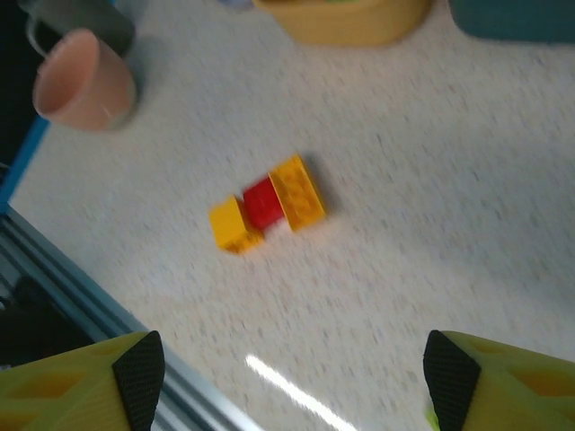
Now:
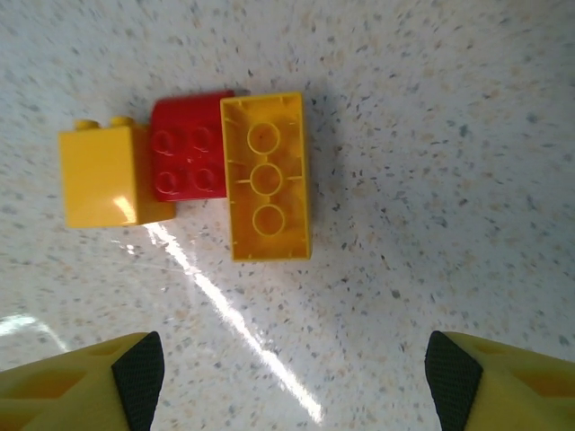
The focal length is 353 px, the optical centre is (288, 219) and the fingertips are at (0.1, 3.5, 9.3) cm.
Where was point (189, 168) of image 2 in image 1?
[264, 209]
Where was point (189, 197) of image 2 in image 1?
[267, 222]
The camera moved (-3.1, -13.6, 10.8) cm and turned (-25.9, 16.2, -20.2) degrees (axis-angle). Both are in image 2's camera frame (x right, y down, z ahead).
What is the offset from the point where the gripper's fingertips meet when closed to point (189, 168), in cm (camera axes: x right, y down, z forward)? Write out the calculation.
In image 1: (264, 209)
Lens distortion: small
Corrected for the turn = (264, 209) rotated by (25.9, -16.2, 20.2) degrees = (187, 1)
Parallax in y = 1 − 168 = -167 px
Pixels from centre = 1 − 219 = -218 px
Depth = (focal length × move down − pixels from centre × move ahead) ÷ parallax = (353 × (-13.6) − (-218) × 10.8) ÷ (-167) = (-4800.8 − (-2354.4)) ÷ (-167) = -2446.4 ÷ (-167) = 14.6 cm
Right of the camera = (x − centre x) × depth ÷ focal length = (189 − 288) × 14.6 ÷ 353 = -4.1 cm
Down from the camera = (y − centre y) × depth ÷ focal length = (168 − 219) × 14.6 ÷ 353 = -2.1 cm
From the fingertips = (right, down, depth) − fingertips = (-4.1, -2.1, 14.6) − (0.1, 3.5, 9.3) = (-4.2, -5.6, 5.3) cm
Between the fingers? no
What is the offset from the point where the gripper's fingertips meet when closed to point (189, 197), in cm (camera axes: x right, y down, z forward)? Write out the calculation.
In image 1: (267, 222)
Lens distortion: small
Corrected for the turn = (267, 222) rotated by (25.9, -16.2, 20.2) degrees = (186, 19)
Parallax in y = 19 − 197 = -178 px
Pixels from centre = 19 − 219 = -200 px
Depth = (focal length × move down − pixels from centre × move ahead) ÷ parallax = (353 × (-13.6) − (-200) × 10.8) ÷ (-178) = (-4800.8 − (-2160)) ÷ (-178) = -2640.8 ÷ (-178) = 14.8 cm
Right of the camera = (x − centre x) × depth ÷ focal length = (189 − 288) × 14.8 ÷ 353 = -4.2 cm
Down from the camera = (y − centre y) × depth ÷ focal length = (197 − 219) × 14.8 ÷ 353 = -0.9 cm
From the fingertips = (right, down, depth) − fingertips = (-4.2, -0.9, 14.8) − (0.1, 3.5, 9.3) = (-4.3, -4.4, 5.5) cm
Between the fingers? no
